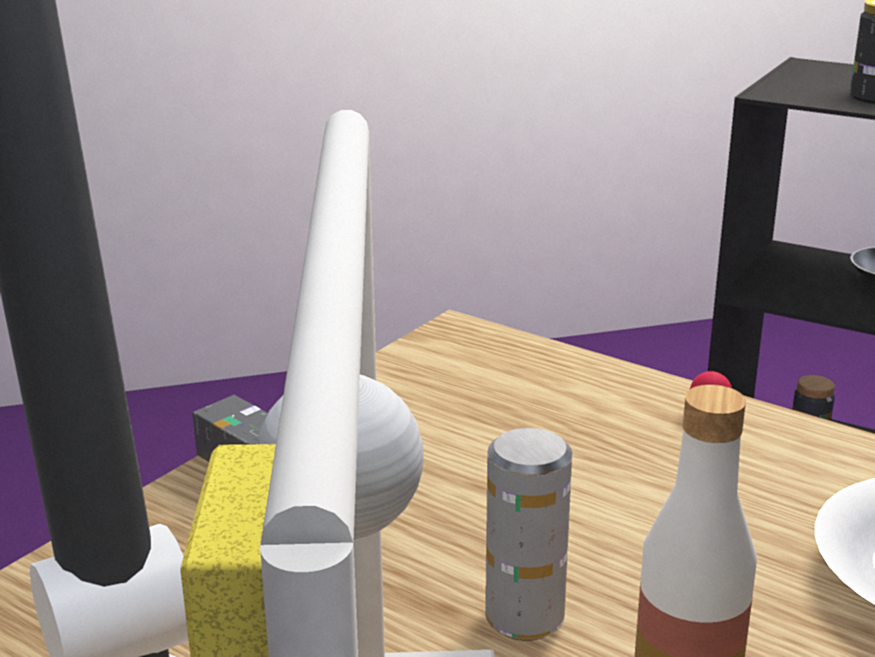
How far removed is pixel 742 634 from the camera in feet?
2.149

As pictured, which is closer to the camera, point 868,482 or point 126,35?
point 868,482

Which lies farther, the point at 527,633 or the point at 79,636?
the point at 527,633

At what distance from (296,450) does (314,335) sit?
0.067 metres

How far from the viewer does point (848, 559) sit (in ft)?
2.817

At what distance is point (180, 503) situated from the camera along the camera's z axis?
0.951 meters

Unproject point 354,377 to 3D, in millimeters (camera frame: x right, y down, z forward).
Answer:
(-25, 15, 363)

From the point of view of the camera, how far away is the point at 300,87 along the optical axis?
279.8cm

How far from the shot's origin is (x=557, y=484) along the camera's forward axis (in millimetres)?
752

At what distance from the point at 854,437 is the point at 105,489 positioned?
2.165 feet

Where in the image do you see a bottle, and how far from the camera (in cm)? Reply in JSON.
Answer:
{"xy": [700, 541], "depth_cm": 62.8}

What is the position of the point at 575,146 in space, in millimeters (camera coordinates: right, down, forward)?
(342, -450, 3038)

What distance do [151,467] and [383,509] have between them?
7.540ft

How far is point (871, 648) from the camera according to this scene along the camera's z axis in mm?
793

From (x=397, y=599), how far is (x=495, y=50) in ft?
7.256

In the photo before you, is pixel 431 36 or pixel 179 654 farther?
pixel 431 36

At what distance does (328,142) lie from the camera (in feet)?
1.866

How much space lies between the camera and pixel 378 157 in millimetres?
2917
